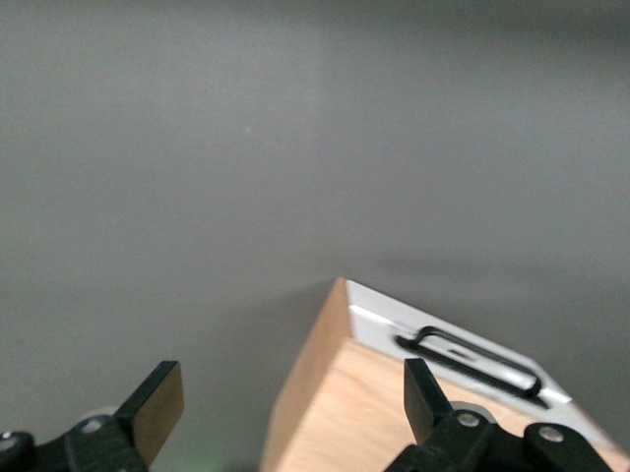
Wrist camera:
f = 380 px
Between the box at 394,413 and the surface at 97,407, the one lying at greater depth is the surface at 97,407.
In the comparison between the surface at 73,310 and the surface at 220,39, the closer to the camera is the surface at 220,39.
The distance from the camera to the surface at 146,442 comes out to 121 mm.
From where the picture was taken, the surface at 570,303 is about 589 mm away.
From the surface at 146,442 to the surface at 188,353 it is 541 mm.
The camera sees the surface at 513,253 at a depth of 574 mm.
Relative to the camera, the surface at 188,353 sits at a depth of 624 mm.
